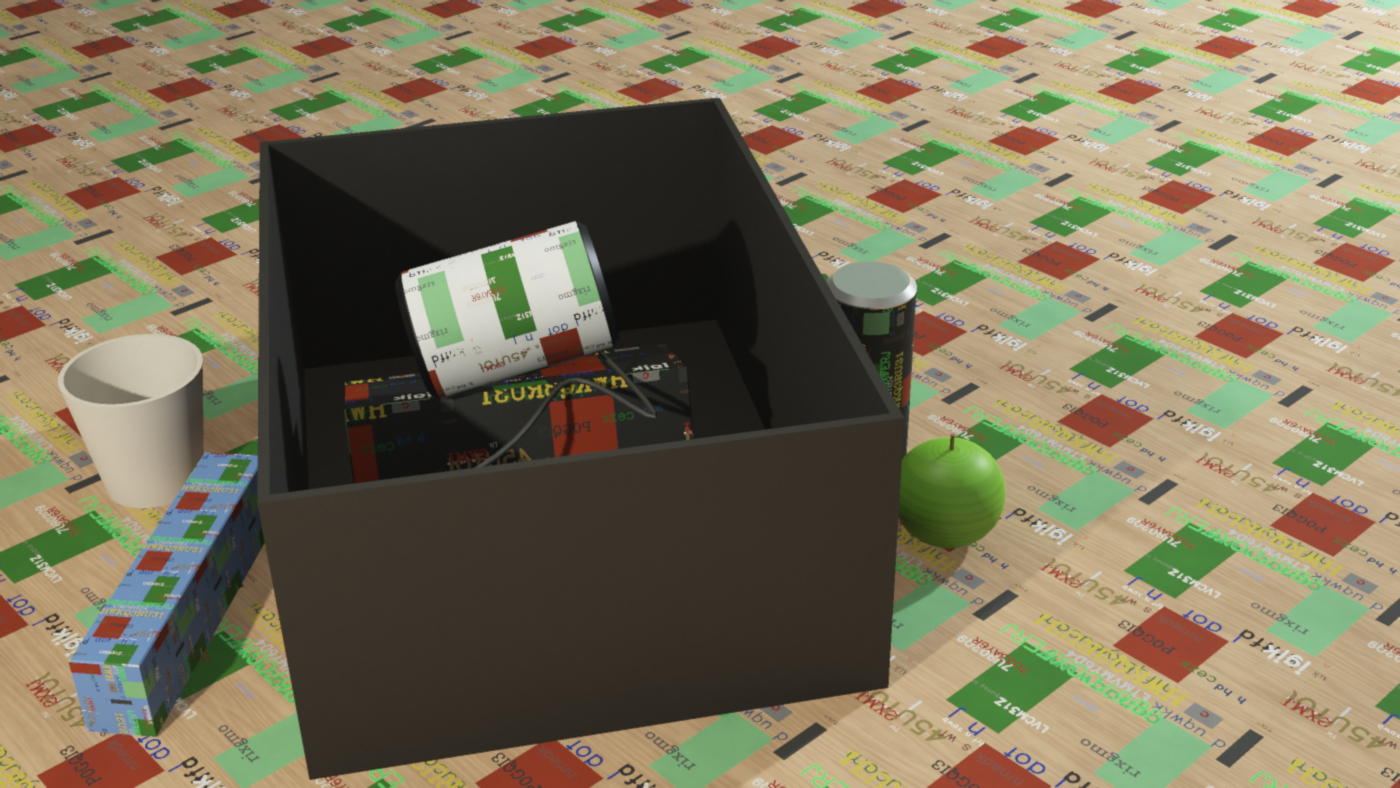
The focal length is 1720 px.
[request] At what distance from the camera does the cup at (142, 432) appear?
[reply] approximately 101.5 cm
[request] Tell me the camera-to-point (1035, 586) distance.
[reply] approximately 97.7 cm
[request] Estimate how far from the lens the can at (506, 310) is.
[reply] approximately 92.9 cm
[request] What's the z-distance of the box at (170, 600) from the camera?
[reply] approximately 90.1 cm
